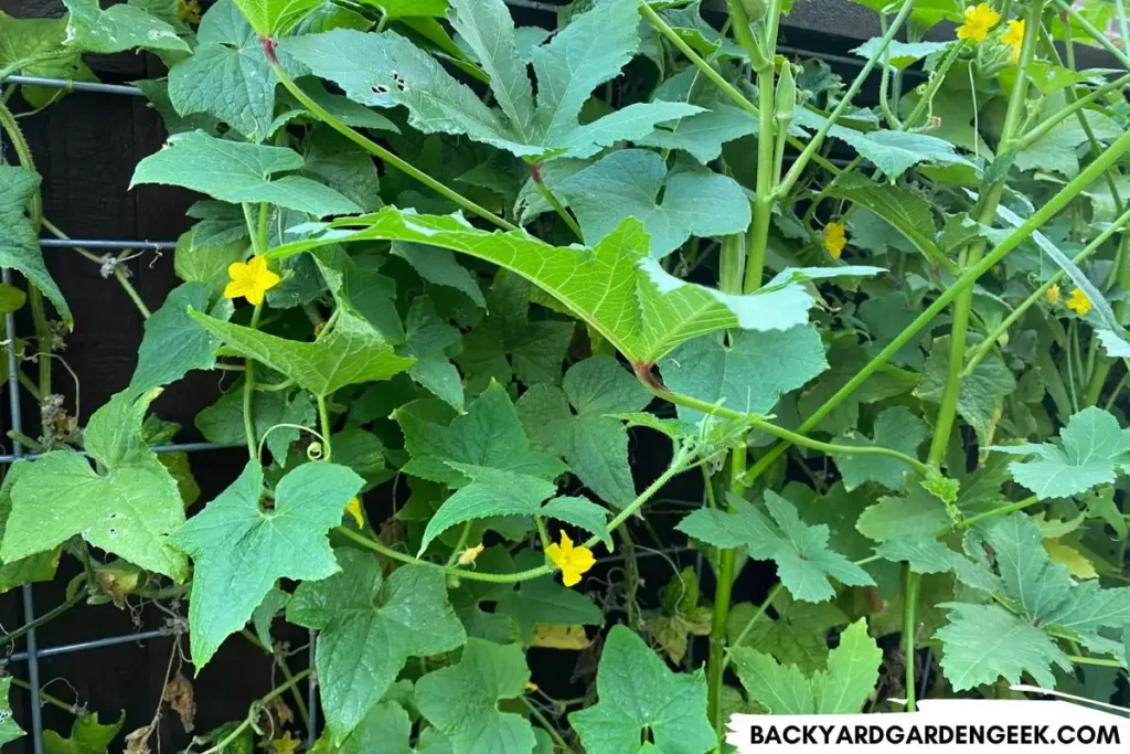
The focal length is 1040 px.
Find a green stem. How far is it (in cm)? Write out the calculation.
Location: (379, 148)
Edges: (264, 46), (516, 230)
Span in the image = √((516 − 264)² + (230 − 46)²) = 312 px
True span ≈ 21.3 cm
Distance = focal length × true span ÷ span in the image = 1040 × 21.3 ÷ 312 = 71.0 cm
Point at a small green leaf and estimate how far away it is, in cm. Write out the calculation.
Location: (240, 173)
Edges: (149, 155), (360, 206)
Span in the image = √((360 − 149)² + (206 − 155)²) = 217 px
True span ≈ 14.0 cm
Distance = focal length × true span ÷ span in the image = 1040 × 14.0 ÷ 217 = 67.1 cm
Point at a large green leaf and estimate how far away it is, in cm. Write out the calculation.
Location: (600, 279)
Edges: (279, 247), (881, 271)
Span in the image = √((881 − 279)² + (271 − 247)²) = 602 px
True span ≈ 32.9 cm
Distance = focal length × true span ÷ span in the image = 1040 × 32.9 ÷ 602 = 56.8 cm
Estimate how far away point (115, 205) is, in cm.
85.2
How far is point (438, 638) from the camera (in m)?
0.700
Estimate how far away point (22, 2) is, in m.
0.804
